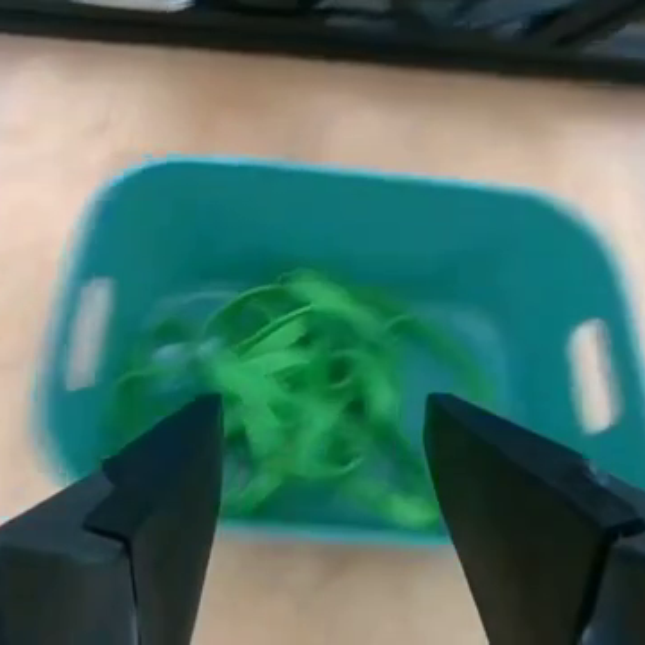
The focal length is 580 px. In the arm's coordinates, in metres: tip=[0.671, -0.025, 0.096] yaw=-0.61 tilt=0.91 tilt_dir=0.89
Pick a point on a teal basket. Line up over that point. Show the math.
Teal basket: pixel (348, 214)
Going straight down, the gripper lands at: (285, 520)
Gap right in the picture: about 0.018 m
Gap up in the picture: about 0.087 m
Picture right, in the arm's axes = (cos(yaw), sin(yaw)) = (cos(-0.61), sin(-0.61)) = (0.820, -0.573)
Picture up, in the arm's axes = (-sin(yaw), cos(yaw)) = (0.573, 0.820)
Move = gap right * picture right + gap up * picture up = 0.018 * (0.820, -0.573) + 0.087 * (0.573, 0.820) = (0.065, 0.061) m
Goal = tip + move = (0.671, -0.025) + (0.065, 0.061) = (0.736, 0.036) m
Length of the move = sqrt(0.065^2 + 0.061^2) = 0.089 m
Lined up before the move (within 0.02 m)? 0.089 >= 0.02, so no
